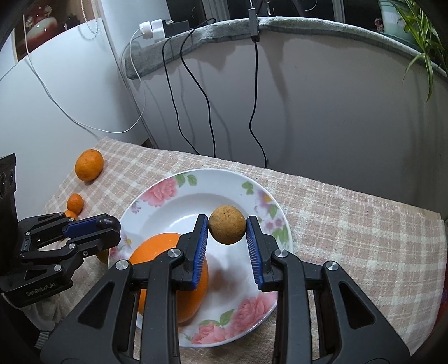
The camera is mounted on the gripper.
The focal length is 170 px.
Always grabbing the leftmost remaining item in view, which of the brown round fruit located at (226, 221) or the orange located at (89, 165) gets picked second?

The brown round fruit

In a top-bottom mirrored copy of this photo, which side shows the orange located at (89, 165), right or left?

Left

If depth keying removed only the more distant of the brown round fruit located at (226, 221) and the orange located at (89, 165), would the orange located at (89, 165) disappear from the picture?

Yes

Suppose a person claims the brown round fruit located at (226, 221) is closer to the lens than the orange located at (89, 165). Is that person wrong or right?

Right

